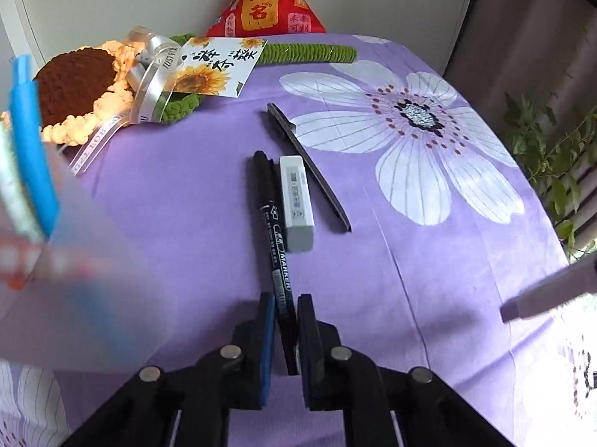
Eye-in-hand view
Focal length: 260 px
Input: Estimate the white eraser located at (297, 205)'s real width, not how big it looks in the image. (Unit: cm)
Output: Somewhere near 1.6 cm.
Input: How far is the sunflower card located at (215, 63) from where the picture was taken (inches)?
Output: Estimated at 7.8 in.
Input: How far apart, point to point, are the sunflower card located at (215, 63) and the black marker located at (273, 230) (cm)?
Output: Just about 17.6 cm.
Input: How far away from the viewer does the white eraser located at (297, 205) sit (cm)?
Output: The white eraser located at (297, 205) sits about 14.9 cm away.
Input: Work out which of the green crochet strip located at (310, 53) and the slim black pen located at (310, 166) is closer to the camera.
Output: It looks like the slim black pen is nearer.
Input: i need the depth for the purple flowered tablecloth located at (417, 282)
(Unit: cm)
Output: 14.0 cm.
